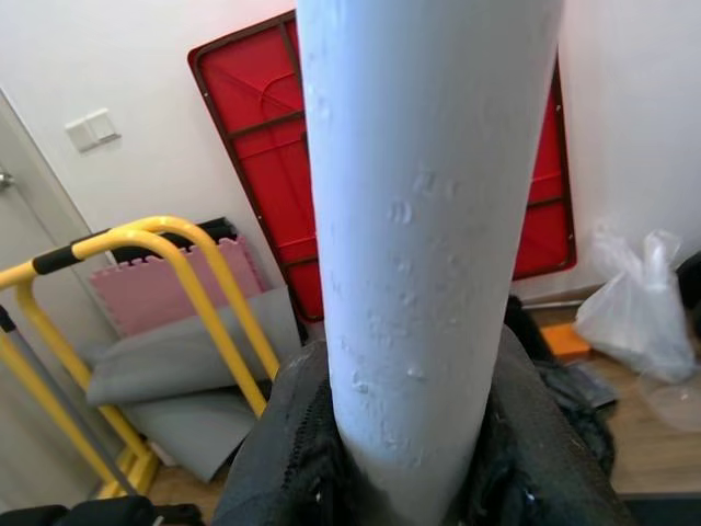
What's the camera depth reading for pixel [490, 379]? Report lengths in inches. Return JSON.
Answer: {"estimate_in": 2.6}
Less than 5in from the camera: is that where pixel [374, 460] is? Return JSON.
Answer: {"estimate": true}
Pixel [471, 488] is how far from the camera? Report lengths in inches. Return JSON.
Answer: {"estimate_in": 2.6}
the camera and pixel [459, 326] more than 1.5in apart? Return JSON.
Answer: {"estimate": true}
From the camera, how far is pixel [466, 332]? Report lengths in inches. Return JSON.
Answer: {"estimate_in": 2.4}
